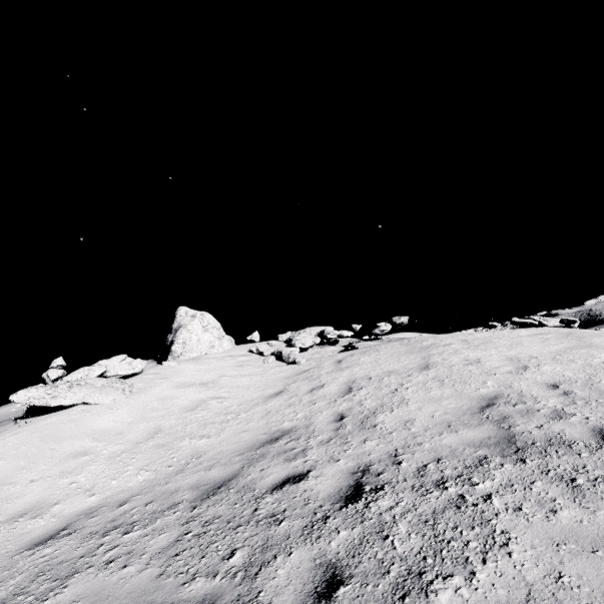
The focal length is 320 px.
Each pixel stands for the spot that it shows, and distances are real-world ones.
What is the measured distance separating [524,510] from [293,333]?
13.8m

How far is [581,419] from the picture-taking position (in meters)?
4.44

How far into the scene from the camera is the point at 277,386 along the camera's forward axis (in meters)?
9.76

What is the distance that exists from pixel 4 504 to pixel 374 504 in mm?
5868

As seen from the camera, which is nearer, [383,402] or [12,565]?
[12,565]

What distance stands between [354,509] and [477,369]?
5.52m

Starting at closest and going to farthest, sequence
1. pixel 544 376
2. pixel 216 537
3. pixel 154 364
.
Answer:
pixel 216 537 < pixel 544 376 < pixel 154 364

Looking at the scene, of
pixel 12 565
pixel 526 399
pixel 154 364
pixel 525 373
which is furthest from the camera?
pixel 154 364

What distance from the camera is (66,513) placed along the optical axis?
195 inches

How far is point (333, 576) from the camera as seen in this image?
8.24 ft

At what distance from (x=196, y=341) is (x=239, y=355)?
81.9 inches

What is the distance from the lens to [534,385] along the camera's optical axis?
20.4 feet

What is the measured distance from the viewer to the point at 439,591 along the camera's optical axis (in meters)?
2.16

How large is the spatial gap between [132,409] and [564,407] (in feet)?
30.7

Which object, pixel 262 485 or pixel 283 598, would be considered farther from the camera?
pixel 262 485

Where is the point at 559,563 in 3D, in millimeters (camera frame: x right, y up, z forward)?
(1816, -1857, 2173)

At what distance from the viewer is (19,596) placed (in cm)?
314

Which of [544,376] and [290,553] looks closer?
[290,553]

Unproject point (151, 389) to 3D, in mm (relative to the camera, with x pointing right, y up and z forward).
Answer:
(-4635, -2757, 9959)

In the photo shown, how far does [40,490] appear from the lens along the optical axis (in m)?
5.43

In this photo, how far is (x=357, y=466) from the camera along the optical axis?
4.43 metres

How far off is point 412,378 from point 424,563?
222 inches

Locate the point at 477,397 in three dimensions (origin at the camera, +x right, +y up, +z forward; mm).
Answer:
(3415, -1890, 6114)
